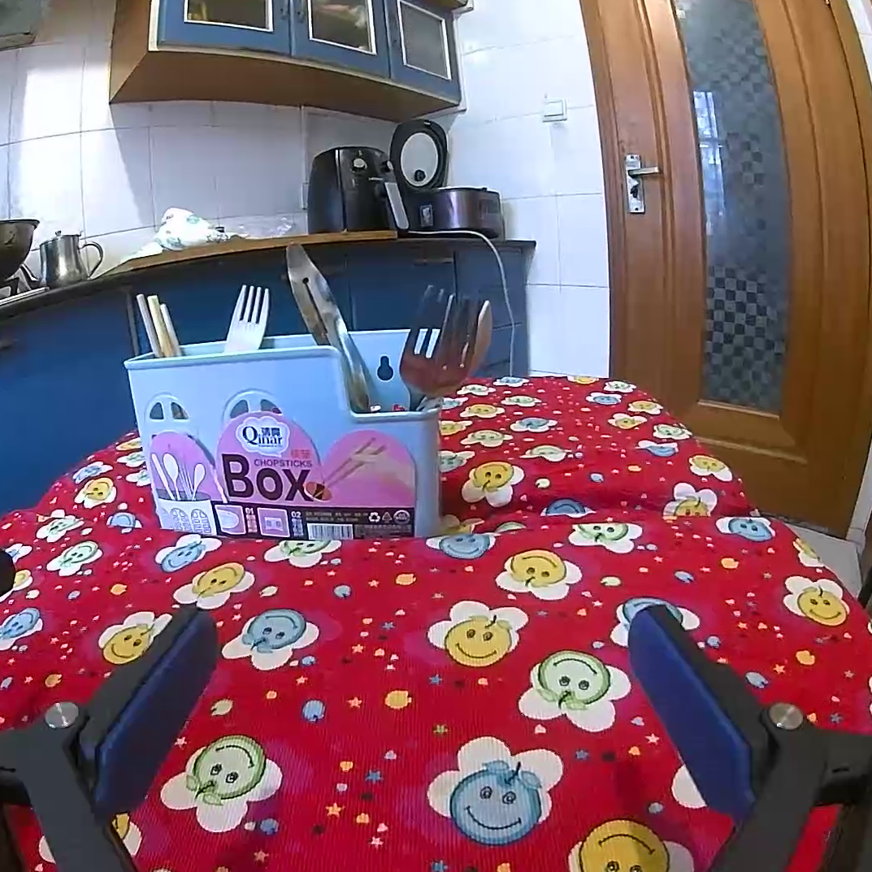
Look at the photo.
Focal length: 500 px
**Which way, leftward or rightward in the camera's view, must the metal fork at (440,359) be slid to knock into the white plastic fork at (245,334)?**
leftward

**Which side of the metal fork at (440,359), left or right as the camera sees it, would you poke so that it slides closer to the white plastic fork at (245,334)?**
right

